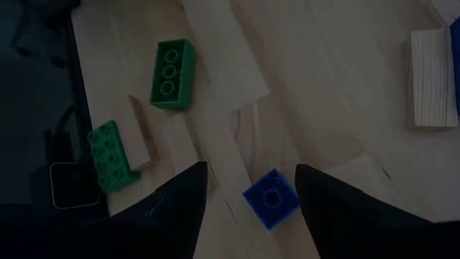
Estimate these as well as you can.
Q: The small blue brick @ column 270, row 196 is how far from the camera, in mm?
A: about 174 mm
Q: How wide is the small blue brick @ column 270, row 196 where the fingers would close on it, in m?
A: about 0.032 m
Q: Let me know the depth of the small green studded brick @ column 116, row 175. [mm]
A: about 220 mm
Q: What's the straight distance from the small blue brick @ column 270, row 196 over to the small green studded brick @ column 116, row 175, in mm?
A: about 146 mm
